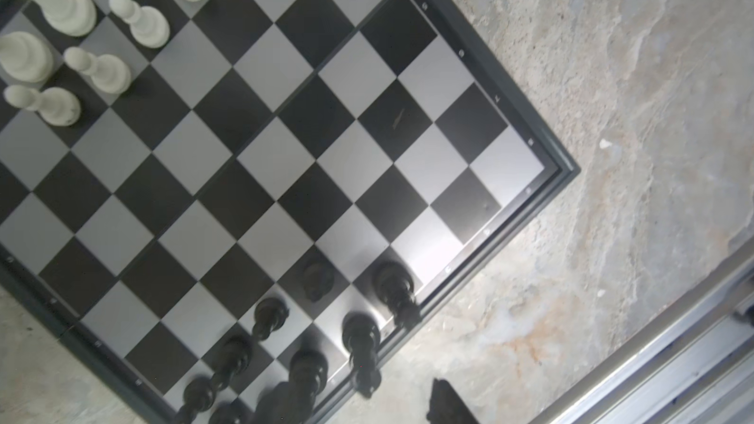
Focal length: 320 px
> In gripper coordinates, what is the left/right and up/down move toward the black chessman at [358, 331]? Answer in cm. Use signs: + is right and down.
-0.1, 3.2
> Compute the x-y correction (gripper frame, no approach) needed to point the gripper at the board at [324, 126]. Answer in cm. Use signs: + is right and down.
-1.8, -5.4
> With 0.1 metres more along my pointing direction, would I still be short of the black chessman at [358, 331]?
No.
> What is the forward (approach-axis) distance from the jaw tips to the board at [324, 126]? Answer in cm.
9.8
